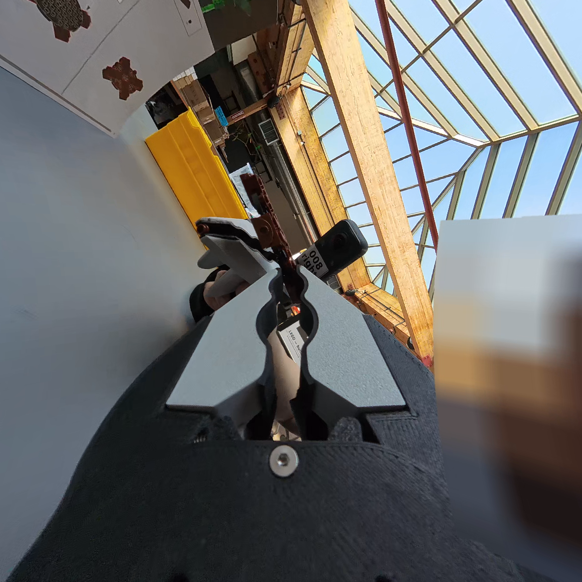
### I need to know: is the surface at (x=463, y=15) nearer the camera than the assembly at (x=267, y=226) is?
No.

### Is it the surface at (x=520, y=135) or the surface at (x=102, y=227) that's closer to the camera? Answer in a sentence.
Of the surface at (x=520, y=135) and the surface at (x=102, y=227), the lower depth value goes to the surface at (x=102, y=227).

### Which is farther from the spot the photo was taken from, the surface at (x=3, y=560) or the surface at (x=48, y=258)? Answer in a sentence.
From the camera's viewpoint, the farther of the surface at (x=3, y=560) and the surface at (x=48, y=258) is the surface at (x=48, y=258).

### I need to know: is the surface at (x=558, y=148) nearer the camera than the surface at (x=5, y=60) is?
No.

